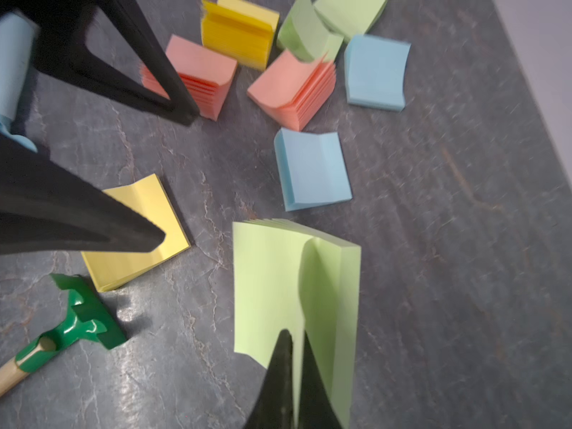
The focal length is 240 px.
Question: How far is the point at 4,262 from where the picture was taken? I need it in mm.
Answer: About 217 mm.

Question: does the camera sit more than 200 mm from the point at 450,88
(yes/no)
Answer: Yes.

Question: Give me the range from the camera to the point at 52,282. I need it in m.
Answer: About 0.220 m.

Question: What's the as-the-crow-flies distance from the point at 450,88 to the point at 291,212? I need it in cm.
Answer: About 29.4 cm.

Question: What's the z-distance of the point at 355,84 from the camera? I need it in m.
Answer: About 0.298 m.

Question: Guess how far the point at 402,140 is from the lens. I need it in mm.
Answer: About 309 mm.

